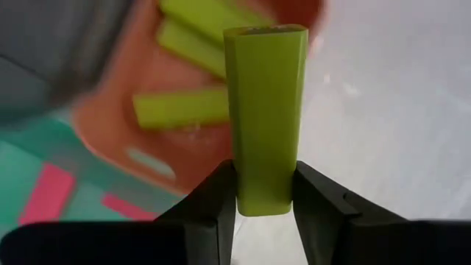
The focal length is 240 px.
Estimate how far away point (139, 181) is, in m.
0.211
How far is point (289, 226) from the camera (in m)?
0.227
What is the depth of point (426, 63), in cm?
20.8
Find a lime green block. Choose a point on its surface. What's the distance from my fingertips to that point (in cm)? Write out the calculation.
Where the fingertips would meet: pixel (258, 173), depth ≈ 10.9 cm
Lime green block: pixel (266, 50), depth ≈ 6.8 cm
Forward = object depth - fingertip depth = 6.8 - 10.9 = -4.1 cm
Right of the fingertips ≈ -0.2 cm
Down from the fingertips ≈ -4.2 cm
Straight-line distance = sqrt(forward^2 + right^2 + down^2) = sqrt((-4.1)^2 + (-0.2)^2 + (-4.2)^2) = 5.9 cm
